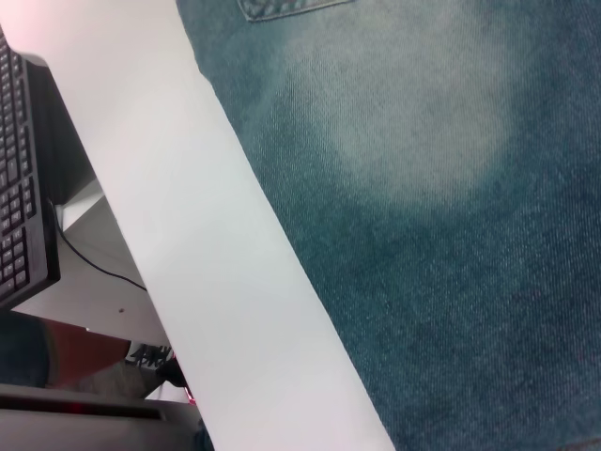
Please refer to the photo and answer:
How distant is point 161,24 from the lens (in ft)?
1.225

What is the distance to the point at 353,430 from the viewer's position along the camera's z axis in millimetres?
223

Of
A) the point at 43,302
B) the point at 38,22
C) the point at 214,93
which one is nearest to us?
the point at 214,93

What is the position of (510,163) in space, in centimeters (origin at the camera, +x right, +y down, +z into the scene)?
(8.0, -2.5, 22.6)

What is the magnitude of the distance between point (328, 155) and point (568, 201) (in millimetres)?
106

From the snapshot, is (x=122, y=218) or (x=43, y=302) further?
(x=43, y=302)

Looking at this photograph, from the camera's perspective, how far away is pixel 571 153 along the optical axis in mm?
217

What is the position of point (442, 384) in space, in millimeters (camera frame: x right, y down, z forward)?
(50, 58, 211)

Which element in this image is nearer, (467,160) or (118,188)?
(467,160)

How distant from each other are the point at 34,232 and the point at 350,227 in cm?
46.1

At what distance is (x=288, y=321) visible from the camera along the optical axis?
252 millimetres

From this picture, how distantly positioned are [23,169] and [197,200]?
42.2 cm

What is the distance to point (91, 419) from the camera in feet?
1.793

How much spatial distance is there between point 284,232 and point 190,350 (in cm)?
7.3

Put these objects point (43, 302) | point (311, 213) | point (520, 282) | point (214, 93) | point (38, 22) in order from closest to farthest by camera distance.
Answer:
point (520, 282), point (311, 213), point (214, 93), point (38, 22), point (43, 302)

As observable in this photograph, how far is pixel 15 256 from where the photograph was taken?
60.2cm

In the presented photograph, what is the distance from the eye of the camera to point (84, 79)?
392 millimetres

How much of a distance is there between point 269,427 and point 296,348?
34 millimetres

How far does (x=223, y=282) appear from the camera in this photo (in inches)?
10.91

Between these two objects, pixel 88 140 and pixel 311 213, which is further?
pixel 88 140

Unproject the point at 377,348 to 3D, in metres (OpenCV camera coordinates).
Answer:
(0.028, 0.048, 0.228)

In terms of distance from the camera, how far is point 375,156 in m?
0.256

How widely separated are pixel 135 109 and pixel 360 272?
195 millimetres
